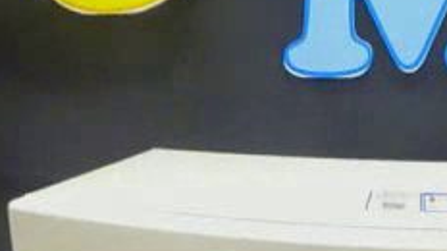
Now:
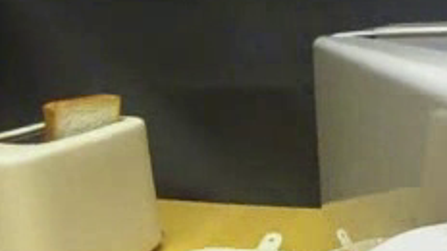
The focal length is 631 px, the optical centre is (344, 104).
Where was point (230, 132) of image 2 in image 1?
hidden
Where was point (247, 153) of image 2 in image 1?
hidden
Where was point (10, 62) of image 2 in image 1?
out of view
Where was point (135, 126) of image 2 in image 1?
out of view
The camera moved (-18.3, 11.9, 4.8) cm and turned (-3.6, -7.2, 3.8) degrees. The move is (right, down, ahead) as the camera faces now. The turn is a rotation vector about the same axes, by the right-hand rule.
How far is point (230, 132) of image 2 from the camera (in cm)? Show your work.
Match in image 1: hidden, so can't triangulate
Depth by eye ≈ 84.0 cm
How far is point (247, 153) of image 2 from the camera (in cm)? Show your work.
Match in image 1: hidden, so can't triangulate
Depth by eye ≈ 83.7 cm
